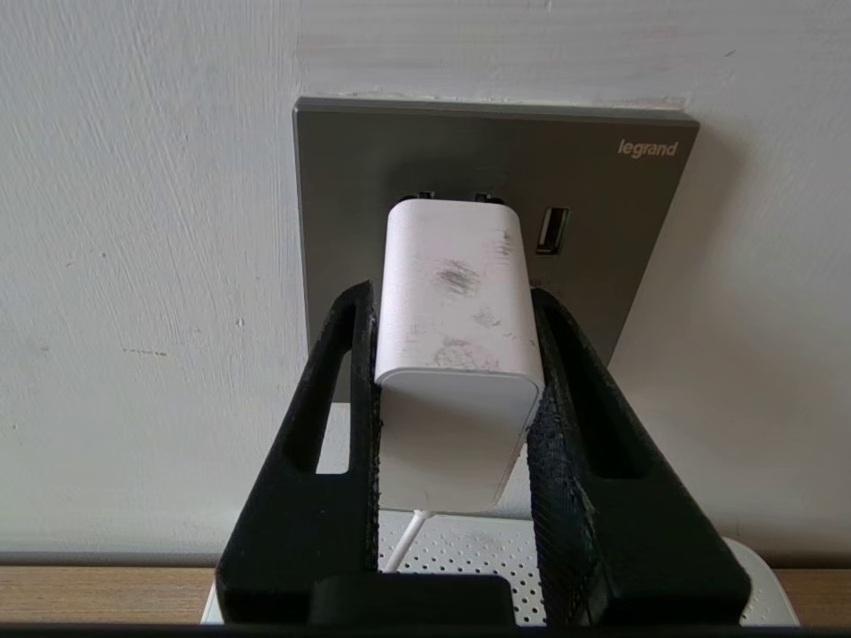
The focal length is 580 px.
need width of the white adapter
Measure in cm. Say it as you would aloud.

Three centimetres

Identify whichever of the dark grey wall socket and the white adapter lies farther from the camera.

The dark grey wall socket

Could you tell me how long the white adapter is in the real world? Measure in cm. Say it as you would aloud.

Seven centimetres

